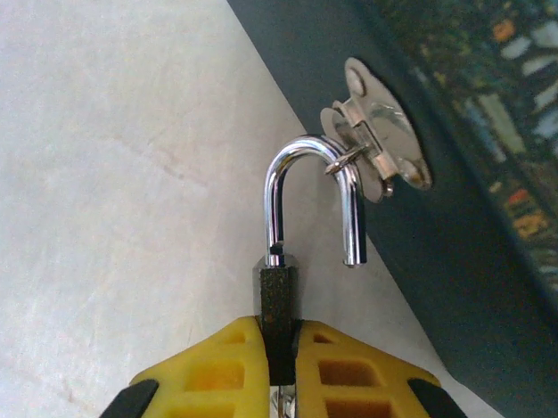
- distance from camera to the padlock at (277, 299)? Reply in plain English.
- Estimated at 0.083 meters.
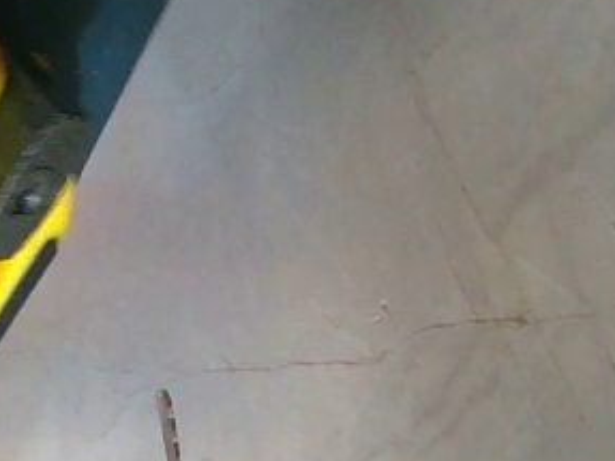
- distance from camera to pixel (408, 103)? Reply in plain English.
- Estimated at 0.179 meters.
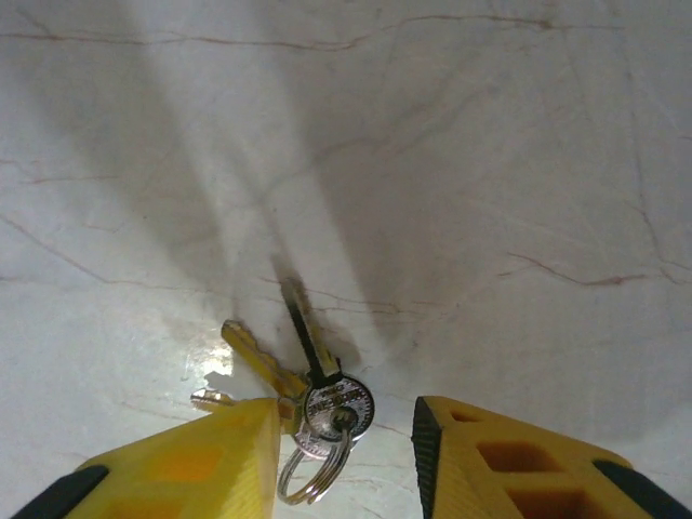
- distance from camera to the table at (519, 141)? Reply in plain English.
- Estimated at 0.084 meters.
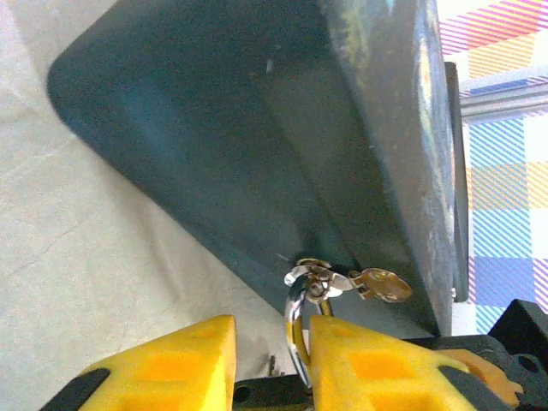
- distance from camera to the key at (383, 285)? Reply in plain English.
- Estimated at 0.108 meters.
